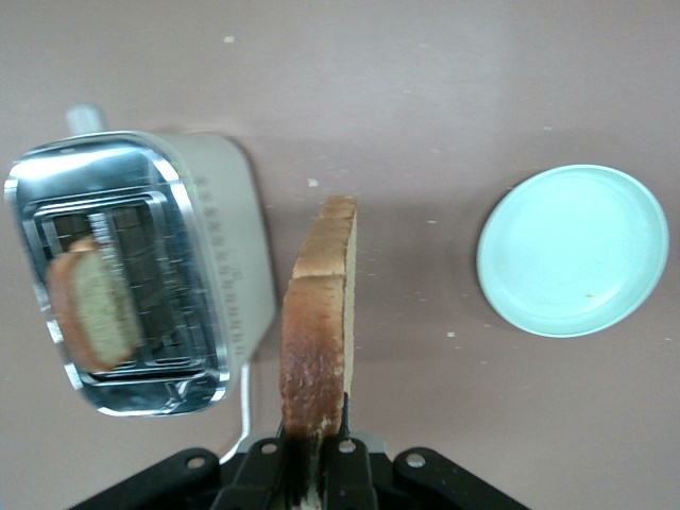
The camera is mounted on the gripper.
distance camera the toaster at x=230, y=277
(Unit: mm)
~356 millimetres

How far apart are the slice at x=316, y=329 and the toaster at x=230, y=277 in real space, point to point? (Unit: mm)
~258 millimetres

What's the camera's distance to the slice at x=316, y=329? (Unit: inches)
~4.5 inches

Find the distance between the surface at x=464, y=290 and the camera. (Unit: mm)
~501 millimetres

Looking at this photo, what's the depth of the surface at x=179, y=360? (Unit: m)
~0.358 metres

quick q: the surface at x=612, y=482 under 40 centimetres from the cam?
no

